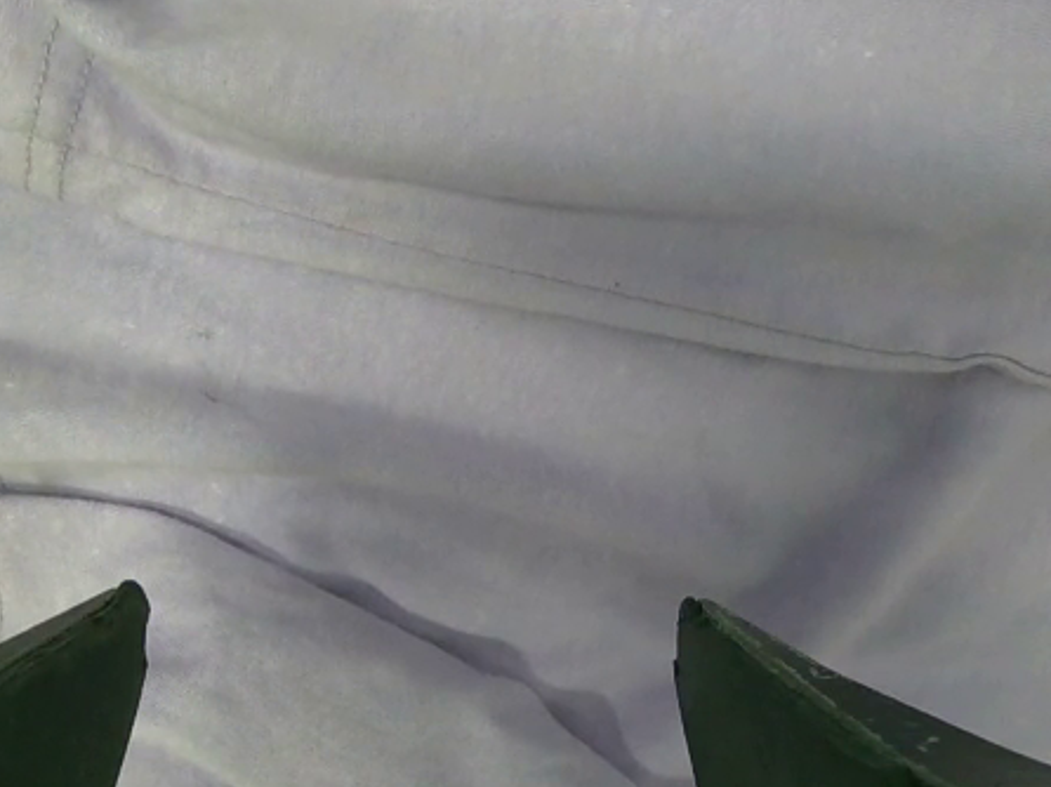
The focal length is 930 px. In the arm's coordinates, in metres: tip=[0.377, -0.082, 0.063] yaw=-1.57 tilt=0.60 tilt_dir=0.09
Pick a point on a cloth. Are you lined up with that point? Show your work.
Cloth: at (430, 305)
Going straight down, the gripper lands at: (434, 520)
Offset right in the picture ~ -0.001 m
Offset up in the picture ~ 0.045 m
Picture right, in the arm's axes = (cos(yaw), sin(yaw)) = (cos(-1.57), sin(-1.57)) = (0.001, -1.000)
Picture up, in the arm's axes = (-sin(yaw), cos(yaw)) = (1.000, 0.001)
Move = offset right * picture right + offset up * picture up = -0.001 * (0.001, -1.000) + 0.045 * (1.000, 0.001) = (0.045, 0.001) m
New position = tip + move = (0.377, -0.082) + (0.045, 0.001) = (0.422, -0.081) m
Length of the move = sqrt(0.045**2 + 0.001**2) = 0.045 m
Lined up (within 0.02 m)? 0.045 >= 0.02, so no
